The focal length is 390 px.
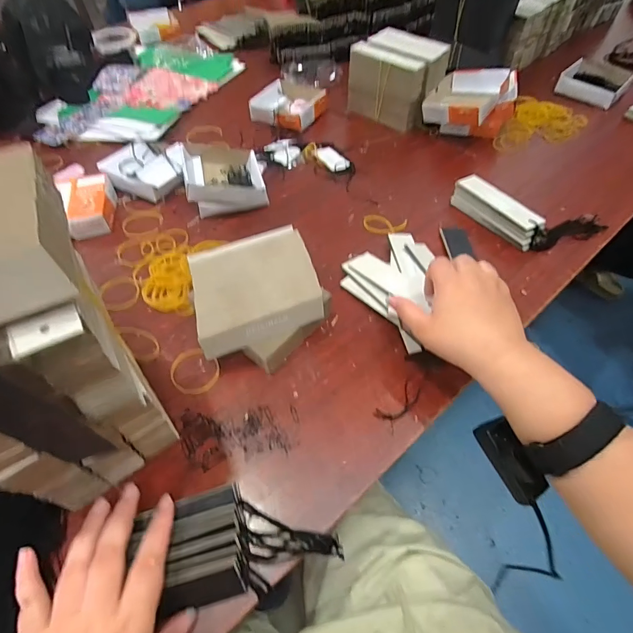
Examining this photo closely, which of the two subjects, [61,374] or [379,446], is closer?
[61,374]

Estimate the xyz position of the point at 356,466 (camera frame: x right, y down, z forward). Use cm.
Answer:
(3.7, 13.7, 35.7)

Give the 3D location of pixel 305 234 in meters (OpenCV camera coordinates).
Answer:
(-0.016, -0.113, 0.544)

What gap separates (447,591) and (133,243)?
0.555 meters

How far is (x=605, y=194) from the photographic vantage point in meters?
0.591

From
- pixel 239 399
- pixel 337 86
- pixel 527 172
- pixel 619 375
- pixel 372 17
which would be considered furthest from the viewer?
pixel 619 375

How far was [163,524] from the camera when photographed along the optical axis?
28.2 centimetres

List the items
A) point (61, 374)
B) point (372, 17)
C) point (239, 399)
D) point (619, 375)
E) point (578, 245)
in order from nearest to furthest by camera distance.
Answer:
point (61, 374) → point (239, 399) → point (578, 245) → point (372, 17) → point (619, 375)

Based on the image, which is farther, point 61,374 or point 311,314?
point 311,314

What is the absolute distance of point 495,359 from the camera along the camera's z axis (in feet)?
1.027

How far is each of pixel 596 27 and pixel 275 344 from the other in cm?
125.7

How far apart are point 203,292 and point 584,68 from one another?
0.968 meters

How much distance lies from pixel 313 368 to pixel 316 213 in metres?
0.255

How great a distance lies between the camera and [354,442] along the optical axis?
372 mm

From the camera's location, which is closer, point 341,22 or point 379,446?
point 379,446

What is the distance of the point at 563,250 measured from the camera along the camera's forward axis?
51.9 cm

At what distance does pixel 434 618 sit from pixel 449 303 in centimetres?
30.0

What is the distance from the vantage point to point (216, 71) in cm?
85.9

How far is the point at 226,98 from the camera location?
78.8 cm

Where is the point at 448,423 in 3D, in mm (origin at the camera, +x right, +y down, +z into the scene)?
(348, 283, 1036)

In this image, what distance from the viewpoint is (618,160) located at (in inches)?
25.67

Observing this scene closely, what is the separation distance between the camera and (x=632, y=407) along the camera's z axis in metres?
1.104

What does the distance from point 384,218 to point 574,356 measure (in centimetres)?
98.2
